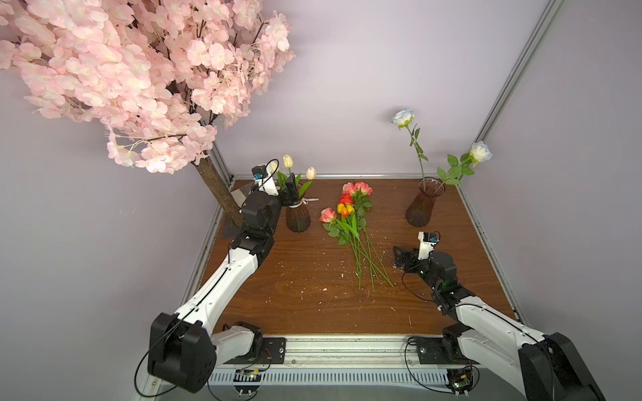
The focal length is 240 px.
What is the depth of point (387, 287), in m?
0.88
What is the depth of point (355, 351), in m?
0.76
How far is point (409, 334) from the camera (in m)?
0.78
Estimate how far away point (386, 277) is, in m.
0.88
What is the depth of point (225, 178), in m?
1.24
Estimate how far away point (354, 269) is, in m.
0.92
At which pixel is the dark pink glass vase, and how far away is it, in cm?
(418, 214), 100.7 cm
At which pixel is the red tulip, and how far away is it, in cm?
(346, 198), 107.8 cm
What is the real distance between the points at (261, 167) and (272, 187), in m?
0.07
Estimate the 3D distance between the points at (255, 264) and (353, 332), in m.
0.44
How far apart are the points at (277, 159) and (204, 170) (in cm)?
36.0
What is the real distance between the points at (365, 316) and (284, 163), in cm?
59.8
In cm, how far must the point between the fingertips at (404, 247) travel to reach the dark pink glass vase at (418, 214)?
20.3
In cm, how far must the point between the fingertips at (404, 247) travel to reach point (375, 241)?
14.9
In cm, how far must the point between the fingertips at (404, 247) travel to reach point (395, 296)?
17.6
